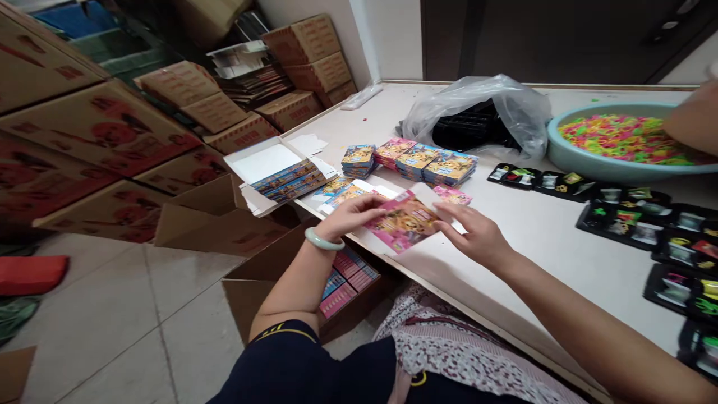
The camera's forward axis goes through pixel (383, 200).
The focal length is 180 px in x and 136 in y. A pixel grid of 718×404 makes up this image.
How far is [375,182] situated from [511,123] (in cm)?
43.2

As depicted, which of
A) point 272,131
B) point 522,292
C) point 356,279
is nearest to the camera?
point 522,292

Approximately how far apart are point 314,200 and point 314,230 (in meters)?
0.369

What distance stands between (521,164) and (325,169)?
0.666 m

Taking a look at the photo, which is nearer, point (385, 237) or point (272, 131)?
point (385, 237)

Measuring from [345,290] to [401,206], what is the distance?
936 millimetres

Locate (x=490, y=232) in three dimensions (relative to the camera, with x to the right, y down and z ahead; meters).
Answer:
(0.137, 0.054, 0.228)

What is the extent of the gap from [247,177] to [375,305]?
106.3 centimetres

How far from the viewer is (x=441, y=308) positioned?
0.404 meters

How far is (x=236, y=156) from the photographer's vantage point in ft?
2.039

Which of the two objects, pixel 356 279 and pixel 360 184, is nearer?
pixel 360 184

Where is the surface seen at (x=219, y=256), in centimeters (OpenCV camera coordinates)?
(-146.7, 67.2, 159.7)

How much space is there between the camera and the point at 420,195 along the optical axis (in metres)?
0.301

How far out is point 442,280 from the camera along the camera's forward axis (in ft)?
1.242

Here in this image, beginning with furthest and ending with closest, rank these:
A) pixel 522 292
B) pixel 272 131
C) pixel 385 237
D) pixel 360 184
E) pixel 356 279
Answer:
1. pixel 272 131
2. pixel 356 279
3. pixel 360 184
4. pixel 385 237
5. pixel 522 292

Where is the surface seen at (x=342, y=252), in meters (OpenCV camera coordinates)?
(-0.255, 0.430, 1.110)

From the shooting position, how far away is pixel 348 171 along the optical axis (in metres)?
0.660

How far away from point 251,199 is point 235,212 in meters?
0.634

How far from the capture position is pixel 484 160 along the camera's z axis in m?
0.595

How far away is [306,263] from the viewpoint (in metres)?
0.285

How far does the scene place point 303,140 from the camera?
922 millimetres

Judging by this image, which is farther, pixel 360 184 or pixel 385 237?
pixel 360 184

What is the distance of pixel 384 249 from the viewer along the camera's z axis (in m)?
0.339
